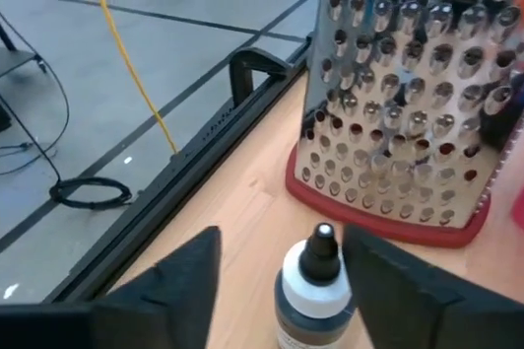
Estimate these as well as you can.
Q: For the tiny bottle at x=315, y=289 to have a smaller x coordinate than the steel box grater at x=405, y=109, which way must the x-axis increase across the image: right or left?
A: right
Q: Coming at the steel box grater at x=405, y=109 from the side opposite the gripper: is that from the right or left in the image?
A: right
